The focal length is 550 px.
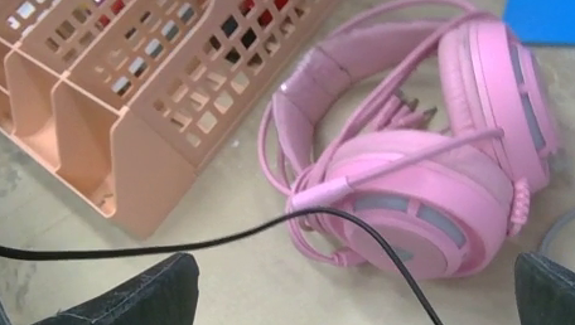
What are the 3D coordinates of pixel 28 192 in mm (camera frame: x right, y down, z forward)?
(-233, 28, 529)

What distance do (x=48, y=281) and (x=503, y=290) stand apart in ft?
1.167

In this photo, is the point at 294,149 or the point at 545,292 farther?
the point at 294,149

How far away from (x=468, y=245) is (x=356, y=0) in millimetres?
283

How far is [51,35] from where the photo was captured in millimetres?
498

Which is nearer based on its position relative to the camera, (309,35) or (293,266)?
(293,266)

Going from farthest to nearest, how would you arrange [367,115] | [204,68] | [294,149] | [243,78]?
[243,78] → [204,68] → [294,149] → [367,115]

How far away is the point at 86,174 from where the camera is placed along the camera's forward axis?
477 mm

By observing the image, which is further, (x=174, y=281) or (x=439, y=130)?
(x=439, y=130)

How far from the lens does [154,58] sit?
488mm

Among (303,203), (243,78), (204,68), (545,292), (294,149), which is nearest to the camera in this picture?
(545,292)

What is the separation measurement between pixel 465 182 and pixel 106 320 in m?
0.194

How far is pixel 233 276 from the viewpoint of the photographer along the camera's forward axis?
1.277 feet

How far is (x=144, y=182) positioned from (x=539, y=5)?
319 millimetres

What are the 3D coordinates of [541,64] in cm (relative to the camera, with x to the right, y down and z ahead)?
(17.9, -7.0, 37.3)

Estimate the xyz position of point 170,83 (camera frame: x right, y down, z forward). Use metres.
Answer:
(-0.082, -0.056, 0.412)

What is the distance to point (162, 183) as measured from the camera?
1.405 feet

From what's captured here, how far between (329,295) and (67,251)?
0.237 m

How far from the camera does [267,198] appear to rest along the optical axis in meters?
0.412

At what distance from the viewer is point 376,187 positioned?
0.849ft

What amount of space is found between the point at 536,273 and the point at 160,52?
1.382 feet

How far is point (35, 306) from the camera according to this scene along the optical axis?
0.454 metres

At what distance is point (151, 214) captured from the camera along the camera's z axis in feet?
1.422
